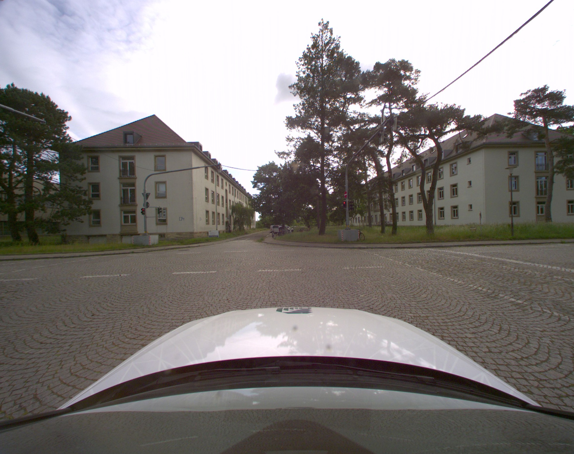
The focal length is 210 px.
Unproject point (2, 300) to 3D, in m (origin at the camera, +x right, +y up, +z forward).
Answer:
(-6.83, -1.74, 5.08)

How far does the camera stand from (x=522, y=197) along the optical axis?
2999cm

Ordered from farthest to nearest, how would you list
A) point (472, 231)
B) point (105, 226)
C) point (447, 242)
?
point (105, 226)
point (472, 231)
point (447, 242)

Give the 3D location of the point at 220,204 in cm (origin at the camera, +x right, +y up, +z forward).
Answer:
(-1332, 390, 4024)

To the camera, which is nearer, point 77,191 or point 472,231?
point 472,231

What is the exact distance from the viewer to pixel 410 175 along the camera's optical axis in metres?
46.4

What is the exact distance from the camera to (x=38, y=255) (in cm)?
1487

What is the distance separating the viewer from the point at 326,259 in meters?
9.54

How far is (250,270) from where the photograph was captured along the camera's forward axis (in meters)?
7.55

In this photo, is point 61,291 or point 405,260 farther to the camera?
point 405,260

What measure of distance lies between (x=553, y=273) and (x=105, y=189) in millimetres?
38627

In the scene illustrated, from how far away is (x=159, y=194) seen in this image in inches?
1220

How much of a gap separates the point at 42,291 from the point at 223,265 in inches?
191

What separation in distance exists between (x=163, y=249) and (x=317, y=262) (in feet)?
47.5

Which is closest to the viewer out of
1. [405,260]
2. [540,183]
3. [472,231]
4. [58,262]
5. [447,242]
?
[405,260]

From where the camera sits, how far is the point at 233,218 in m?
51.4

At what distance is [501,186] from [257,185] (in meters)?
36.8

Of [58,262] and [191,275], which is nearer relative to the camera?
[191,275]

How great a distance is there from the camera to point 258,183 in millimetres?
38069

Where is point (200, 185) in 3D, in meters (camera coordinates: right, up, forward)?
(-13.05, 5.76, 31.12)

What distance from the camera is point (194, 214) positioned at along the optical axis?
28718 millimetres

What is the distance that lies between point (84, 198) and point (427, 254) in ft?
124

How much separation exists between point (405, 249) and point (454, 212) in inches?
1203
